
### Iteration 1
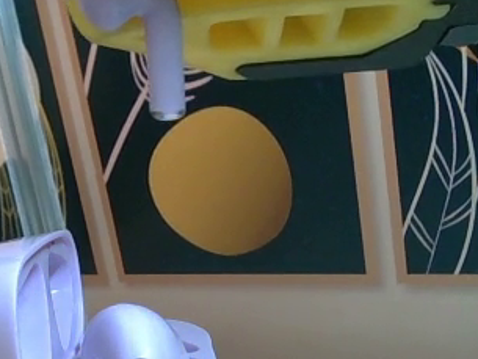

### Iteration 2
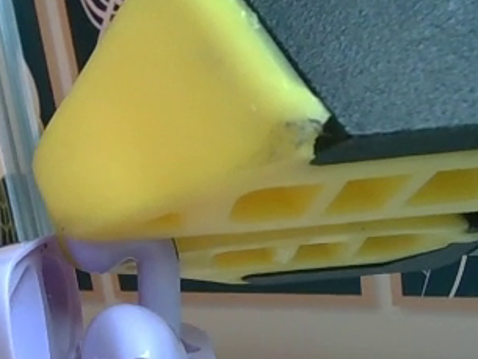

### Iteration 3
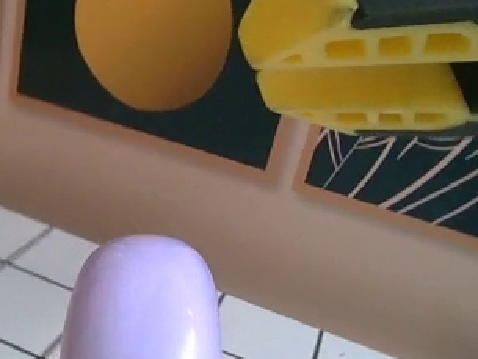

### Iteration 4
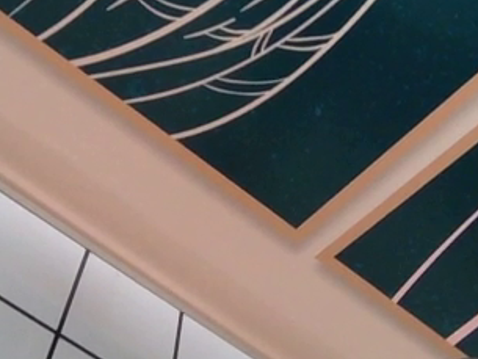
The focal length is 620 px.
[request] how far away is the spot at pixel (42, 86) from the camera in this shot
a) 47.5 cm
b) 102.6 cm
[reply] a) 47.5 cm
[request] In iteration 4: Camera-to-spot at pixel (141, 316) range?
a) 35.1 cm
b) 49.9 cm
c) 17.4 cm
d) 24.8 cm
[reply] b) 49.9 cm
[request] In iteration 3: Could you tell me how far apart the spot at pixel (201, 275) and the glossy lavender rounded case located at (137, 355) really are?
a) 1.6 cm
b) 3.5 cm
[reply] a) 1.6 cm
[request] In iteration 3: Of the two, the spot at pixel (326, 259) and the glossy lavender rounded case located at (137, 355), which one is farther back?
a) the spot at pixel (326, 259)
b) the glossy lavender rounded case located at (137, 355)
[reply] a) the spot at pixel (326, 259)
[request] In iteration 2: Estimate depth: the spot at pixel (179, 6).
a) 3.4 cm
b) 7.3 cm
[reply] b) 7.3 cm
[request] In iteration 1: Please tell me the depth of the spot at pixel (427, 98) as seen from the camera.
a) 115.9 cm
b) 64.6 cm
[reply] b) 64.6 cm
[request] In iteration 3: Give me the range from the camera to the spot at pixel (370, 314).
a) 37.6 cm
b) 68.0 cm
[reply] b) 68.0 cm
